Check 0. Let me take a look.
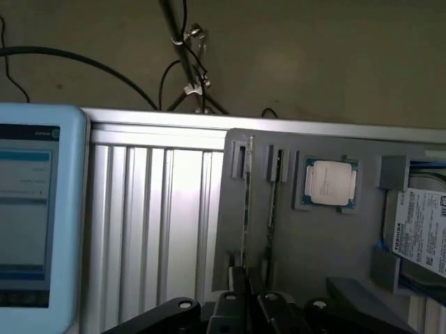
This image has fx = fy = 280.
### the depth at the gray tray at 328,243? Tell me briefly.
About 10.9 inches from the camera.

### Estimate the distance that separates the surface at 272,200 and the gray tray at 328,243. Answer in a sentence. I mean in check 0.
I get 2.9 inches.

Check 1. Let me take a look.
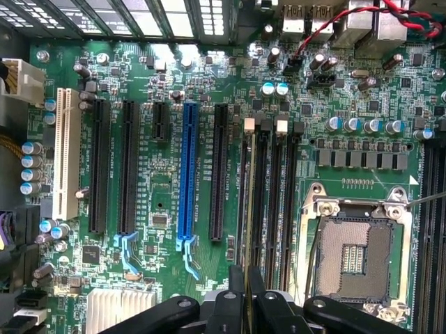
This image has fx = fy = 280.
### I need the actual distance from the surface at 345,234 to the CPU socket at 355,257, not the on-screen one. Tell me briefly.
0.7 inches or so.

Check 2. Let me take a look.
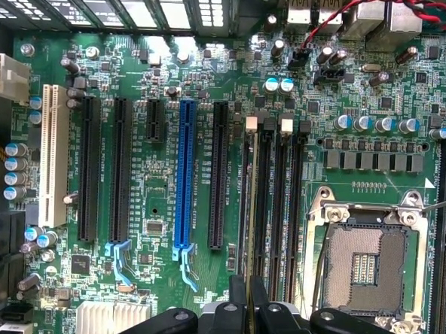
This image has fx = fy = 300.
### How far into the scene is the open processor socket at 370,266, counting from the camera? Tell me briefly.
About 7.4 inches from the camera.

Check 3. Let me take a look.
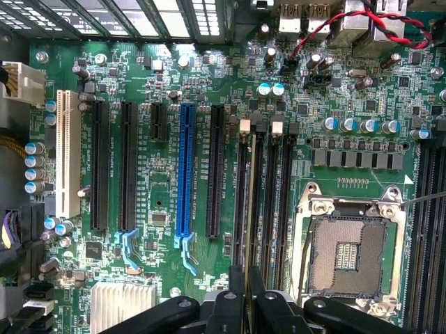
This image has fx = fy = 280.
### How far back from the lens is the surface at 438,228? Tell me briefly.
About 7.5 inches from the camera.

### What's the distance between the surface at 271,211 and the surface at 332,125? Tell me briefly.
Looks like 2.8 inches.

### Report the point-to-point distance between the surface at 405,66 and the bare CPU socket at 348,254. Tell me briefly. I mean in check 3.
5.3 inches or so.

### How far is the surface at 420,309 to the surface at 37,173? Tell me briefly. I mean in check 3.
Roughly 11.4 inches in a straight line.

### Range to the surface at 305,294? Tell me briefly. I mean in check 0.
Close to 10.9 inches.

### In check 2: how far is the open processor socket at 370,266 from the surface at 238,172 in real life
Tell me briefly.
approx 4.1 inches

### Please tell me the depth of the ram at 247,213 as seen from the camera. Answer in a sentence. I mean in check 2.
I'd estimate 7.5 inches.

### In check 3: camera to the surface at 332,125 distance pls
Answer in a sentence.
Its depth is about 7.2 inches.

